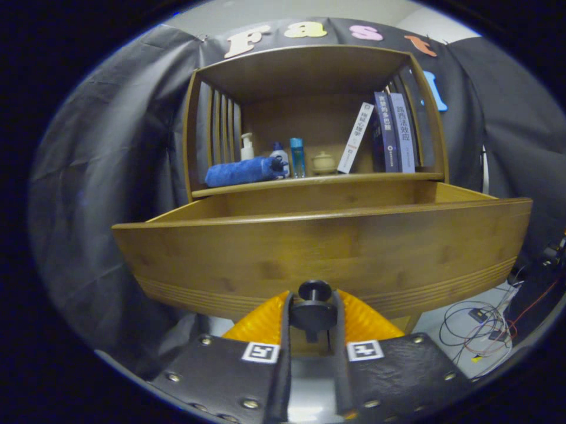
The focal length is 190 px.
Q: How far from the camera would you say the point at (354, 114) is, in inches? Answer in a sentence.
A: The distance between the lens and the point at (354, 114) is 23.1 inches.
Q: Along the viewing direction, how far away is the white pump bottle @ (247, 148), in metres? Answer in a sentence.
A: The distance from the camera to the white pump bottle @ (247, 148) is 0.594 metres.
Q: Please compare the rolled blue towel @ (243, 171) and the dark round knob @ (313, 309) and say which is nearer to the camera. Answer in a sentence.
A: The rolled blue towel @ (243, 171) and the dark round knob @ (313, 309) differ in depth, and the closer of them is the dark round knob.
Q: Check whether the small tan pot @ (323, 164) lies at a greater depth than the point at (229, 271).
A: yes
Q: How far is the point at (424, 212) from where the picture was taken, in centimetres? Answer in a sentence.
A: The distance between the lens and the point at (424, 212) is 13.2 centimetres.
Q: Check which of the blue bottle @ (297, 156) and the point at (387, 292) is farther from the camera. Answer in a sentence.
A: Of the blue bottle @ (297, 156) and the point at (387, 292), the one sitting further away is the blue bottle @ (297, 156).
